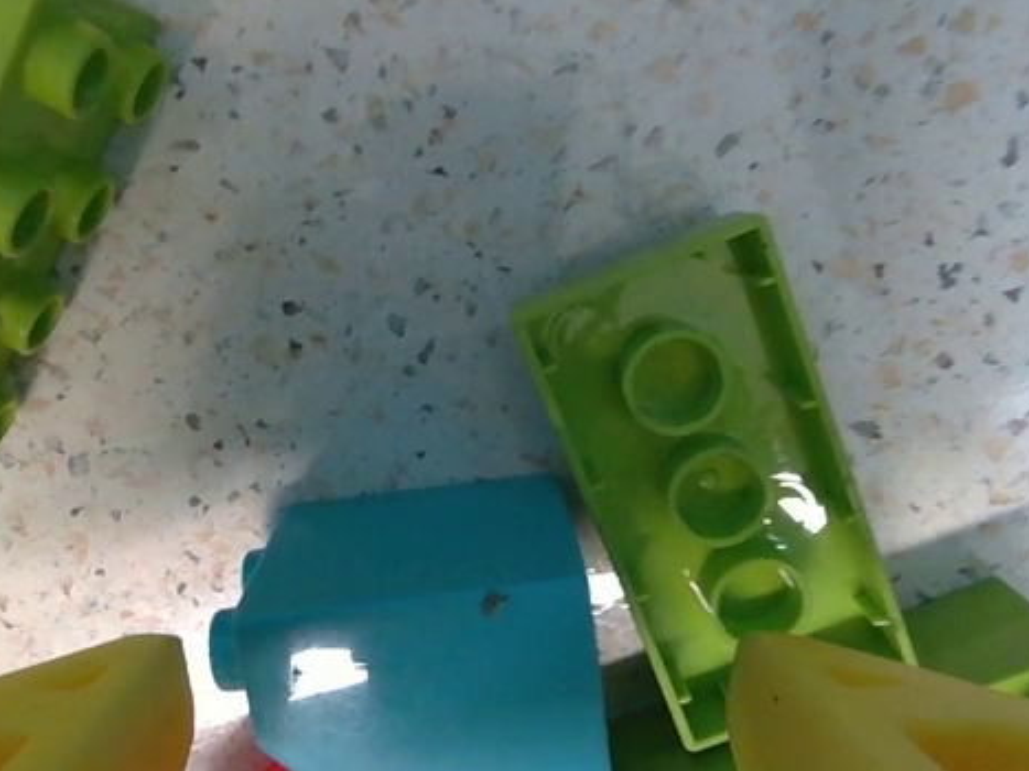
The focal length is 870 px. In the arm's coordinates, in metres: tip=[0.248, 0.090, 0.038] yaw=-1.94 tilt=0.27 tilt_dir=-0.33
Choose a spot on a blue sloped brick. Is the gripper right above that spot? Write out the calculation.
Blue sloped brick: pixel (421, 668)
Spot straight below the gripper: (458, 677)
Offset right in the image ≈ -0.004 m
Offset up in the image ≈ 0.003 m
Image right, in the arm's axes = (cos(yaw), sin(yaw)) = (cos(-1.94), sin(-1.94)) = (-0.361, -0.933)
Image up, in the arm's axes = (-sin(yaw), cos(yaw)) = (0.933, -0.361)
Move = offset right * image right + offset up * image up = -0.004 * (-0.361, -0.933) + 0.003 * (0.933, -0.361) = (0.004, 0.003) m
New position = tip + move = (0.248, 0.090) + (0.004, 0.003) = (0.252, 0.093) m
Length of the move = sqrt(0.004^2 + 0.003^2) = 0.005 m
Lined up (within 0.02 m)? 0.005 < 0.02, so yes
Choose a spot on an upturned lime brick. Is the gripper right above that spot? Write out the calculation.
Upturned lime brick: pixel (708, 459)
Spot straight below the gripper: (458, 677)
Offset right in the image ≈ 0.030 m
Offset up in the image ≈ 0.018 m
Image right, in the arm's axes = (cos(yaw), sin(yaw)) = (cos(-1.94), sin(-1.94)) = (-0.361, -0.933)
Image up, in the arm's axes = (-sin(yaw), cos(yaw)) = (0.933, -0.361)
Move = offset right * image right + offset up * image up = 0.030 * (-0.361, -0.933) + 0.018 * (0.933, -0.361) = (0.006, -0.034) m
New position = tip + move = (0.248, 0.090) + (0.006, -0.034) = (0.254, 0.056) m
Length of the move = sqrt(0.006^2 + (-0.034)^2) = 0.035 m
Lined up (within 0.02 m)? 0.035 >= 0.02, so no
